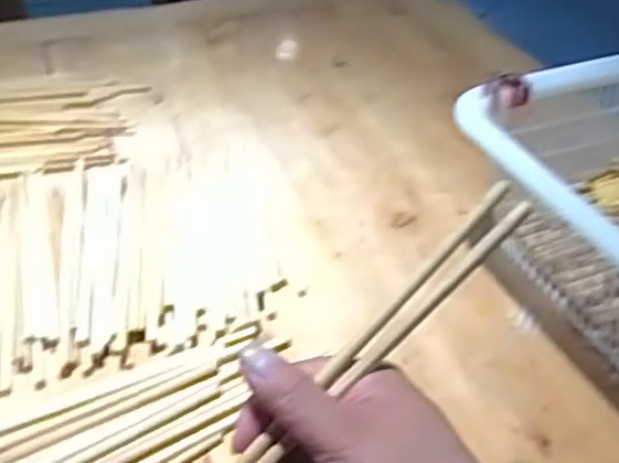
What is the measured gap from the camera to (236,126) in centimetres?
77.2

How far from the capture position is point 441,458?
11.55 inches

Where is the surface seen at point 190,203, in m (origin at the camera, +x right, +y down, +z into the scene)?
(-0.105, -0.025, 0.649)

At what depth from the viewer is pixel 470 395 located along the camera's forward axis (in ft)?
1.578

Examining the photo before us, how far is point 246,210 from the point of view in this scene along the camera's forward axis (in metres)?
0.643

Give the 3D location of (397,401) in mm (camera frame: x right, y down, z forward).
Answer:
(38, 74, 310)

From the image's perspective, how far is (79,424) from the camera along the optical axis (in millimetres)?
467

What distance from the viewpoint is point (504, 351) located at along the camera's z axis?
507 millimetres

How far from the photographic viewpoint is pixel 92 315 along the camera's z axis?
1.734 feet

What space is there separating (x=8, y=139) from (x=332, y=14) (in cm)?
48.9

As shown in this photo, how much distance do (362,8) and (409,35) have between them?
0.354 ft

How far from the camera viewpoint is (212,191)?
2.187ft

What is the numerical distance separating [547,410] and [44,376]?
1.105ft

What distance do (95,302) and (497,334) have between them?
0.295 meters

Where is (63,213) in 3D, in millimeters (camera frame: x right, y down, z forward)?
(-213, -16, 641)

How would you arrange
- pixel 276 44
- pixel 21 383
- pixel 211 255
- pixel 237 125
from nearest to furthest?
1. pixel 21 383
2. pixel 211 255
3. pixel 237 125
4. pixel 276 44

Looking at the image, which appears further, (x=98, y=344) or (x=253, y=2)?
(x=253, y=2)

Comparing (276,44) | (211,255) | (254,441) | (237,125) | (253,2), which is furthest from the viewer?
(253,2)

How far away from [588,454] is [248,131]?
0.470 m

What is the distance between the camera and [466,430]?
461 mm

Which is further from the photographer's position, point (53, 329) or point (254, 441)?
point (53, 329)

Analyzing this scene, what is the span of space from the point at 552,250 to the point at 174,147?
1.257 ft

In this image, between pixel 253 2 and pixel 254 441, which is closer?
pixel 254 441
